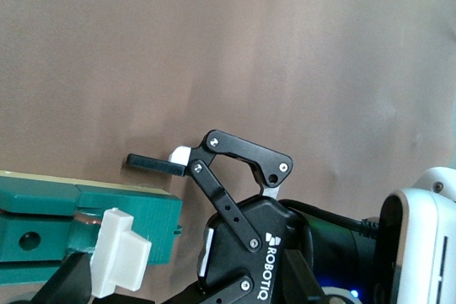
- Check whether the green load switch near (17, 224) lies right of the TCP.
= Nope
